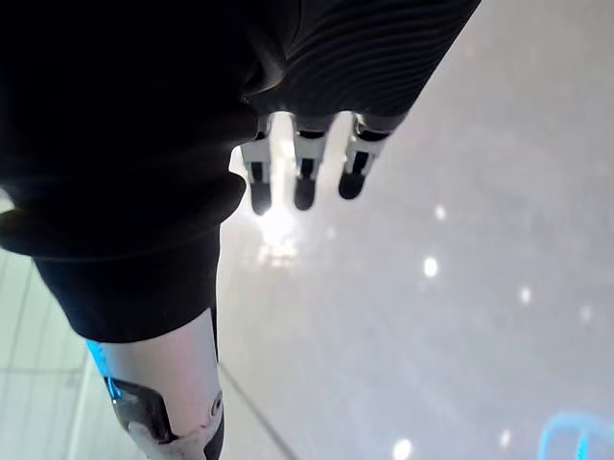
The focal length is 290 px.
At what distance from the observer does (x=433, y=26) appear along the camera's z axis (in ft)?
0.181

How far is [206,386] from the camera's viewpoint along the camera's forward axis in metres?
0.081

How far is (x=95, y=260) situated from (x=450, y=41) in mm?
84

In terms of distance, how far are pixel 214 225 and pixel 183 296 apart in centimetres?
1.8

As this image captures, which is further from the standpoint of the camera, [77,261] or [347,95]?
[347,95]

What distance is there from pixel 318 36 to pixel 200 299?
6.2cm

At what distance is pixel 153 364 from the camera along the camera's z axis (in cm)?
6.8

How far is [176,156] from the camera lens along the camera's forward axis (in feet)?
0.164

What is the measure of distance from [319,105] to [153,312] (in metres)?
0.066

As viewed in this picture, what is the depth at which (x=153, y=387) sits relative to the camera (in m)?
0.071

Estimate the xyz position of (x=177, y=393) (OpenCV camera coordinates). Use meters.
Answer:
(-0.031, 0.040, 0.074)

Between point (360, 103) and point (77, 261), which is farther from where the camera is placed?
point (360, 103)

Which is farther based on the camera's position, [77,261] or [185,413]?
[185,413]

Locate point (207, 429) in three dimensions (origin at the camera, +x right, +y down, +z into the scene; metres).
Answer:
(-0.028, 0.058, 0.088)

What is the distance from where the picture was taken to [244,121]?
5.6 centimetres

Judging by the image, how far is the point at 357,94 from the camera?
7.3 centimetres

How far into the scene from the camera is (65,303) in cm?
5.9

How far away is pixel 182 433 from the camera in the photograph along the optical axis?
0.082 meters

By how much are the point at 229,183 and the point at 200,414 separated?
2.59 inches

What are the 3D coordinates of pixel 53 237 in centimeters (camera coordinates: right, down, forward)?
(-4.1, 0.0, 4.8)
